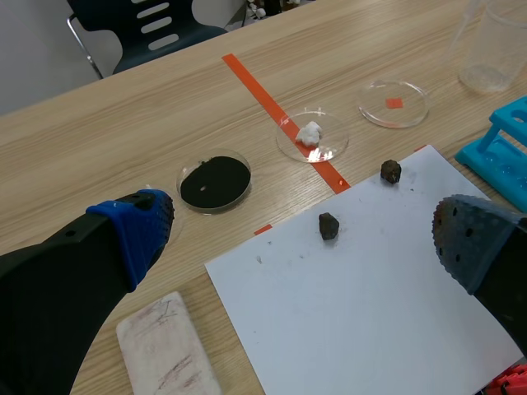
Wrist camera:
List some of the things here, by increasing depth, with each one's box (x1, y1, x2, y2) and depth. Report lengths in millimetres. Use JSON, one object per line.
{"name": "white paper sheet", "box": [207, 146, 521, 395], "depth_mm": 302}
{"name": "dark brown rock", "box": [319, 212, 339, 240], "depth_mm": 324}
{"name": "dark brown rock", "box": [380, 160, 402, 184], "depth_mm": 356}
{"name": "blue test tube rack", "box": [455, 96, 527, 212], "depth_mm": 359}
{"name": "petri dish", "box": [142, 184, 184, 246], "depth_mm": 359}
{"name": "petri dish", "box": [176, 149, 251, 214], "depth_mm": 385}
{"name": "red object", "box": [222, 53, 350, 193], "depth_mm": 385}
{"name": "clear plastic beaker", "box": [459, 0, 527, 92], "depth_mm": 399}
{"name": "white chunk", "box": [296, 121, 322, 146], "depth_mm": 400}
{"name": "petri dish", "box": [276, 108, 349, 163], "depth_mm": 414}
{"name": "red object", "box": [386, 97, 403, 109], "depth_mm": 437}
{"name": "petri dish", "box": [358, 80, 430, 128], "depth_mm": 438}
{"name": "black chair", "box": [68, 0, 226, 78], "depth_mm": 952}

